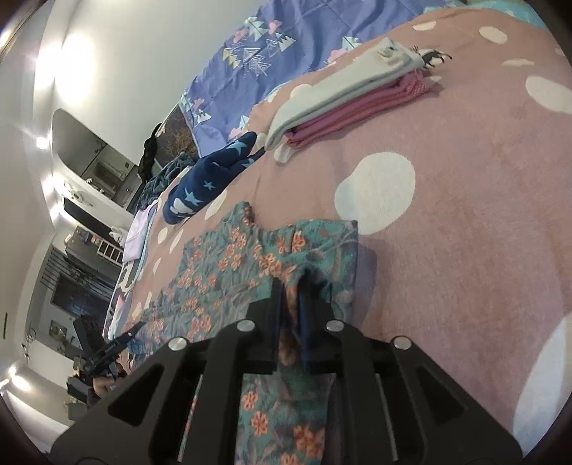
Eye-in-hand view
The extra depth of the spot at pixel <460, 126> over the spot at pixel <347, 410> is 0.07 metres.
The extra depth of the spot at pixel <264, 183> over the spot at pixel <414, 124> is 0.14 metres.
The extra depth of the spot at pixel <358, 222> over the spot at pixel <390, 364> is 0.09 metres.
